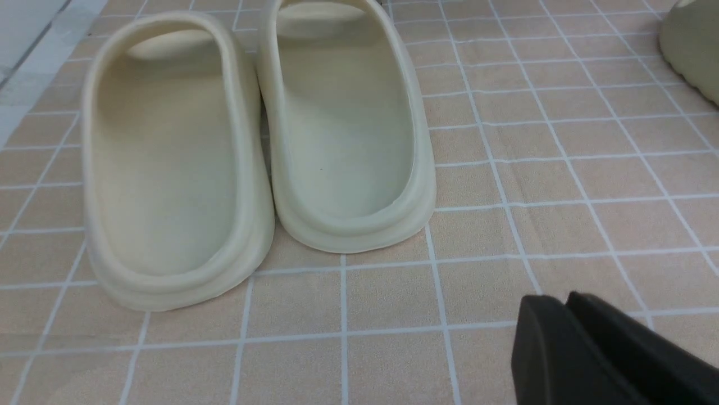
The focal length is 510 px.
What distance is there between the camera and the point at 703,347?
9.00 inches

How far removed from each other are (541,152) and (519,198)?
4.7cm

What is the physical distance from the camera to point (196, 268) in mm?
255

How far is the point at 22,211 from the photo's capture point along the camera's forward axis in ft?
1.014

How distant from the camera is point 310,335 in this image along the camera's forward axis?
24.1 cm

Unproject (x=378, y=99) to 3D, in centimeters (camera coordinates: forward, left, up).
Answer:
(33.9, -1.1, 7.3)

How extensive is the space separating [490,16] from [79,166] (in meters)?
0.362

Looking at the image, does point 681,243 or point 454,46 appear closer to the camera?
point 681,243

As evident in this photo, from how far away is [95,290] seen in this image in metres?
0.265

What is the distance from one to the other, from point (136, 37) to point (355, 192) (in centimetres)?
15.7

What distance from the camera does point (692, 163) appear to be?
1.037 ft

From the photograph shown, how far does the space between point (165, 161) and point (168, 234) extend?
0.192ft

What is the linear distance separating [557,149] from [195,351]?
9.79 inches

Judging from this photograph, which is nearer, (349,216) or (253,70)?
(349,216)

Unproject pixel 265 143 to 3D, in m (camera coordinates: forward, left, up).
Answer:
(0.331, 0.063, 0.043)

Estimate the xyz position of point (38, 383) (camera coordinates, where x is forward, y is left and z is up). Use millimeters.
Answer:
(228, 145, -79)

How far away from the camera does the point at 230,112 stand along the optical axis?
0.295 m

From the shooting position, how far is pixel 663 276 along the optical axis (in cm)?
25.7

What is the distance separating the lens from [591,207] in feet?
0.965

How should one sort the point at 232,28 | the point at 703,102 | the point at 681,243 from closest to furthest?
the point at 681,243, the point at 703,102, the point at 232,28

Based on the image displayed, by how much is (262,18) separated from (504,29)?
0.728 feet

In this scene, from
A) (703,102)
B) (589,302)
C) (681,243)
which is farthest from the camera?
(703,102)

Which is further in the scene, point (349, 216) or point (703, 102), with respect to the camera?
point (703, 102)
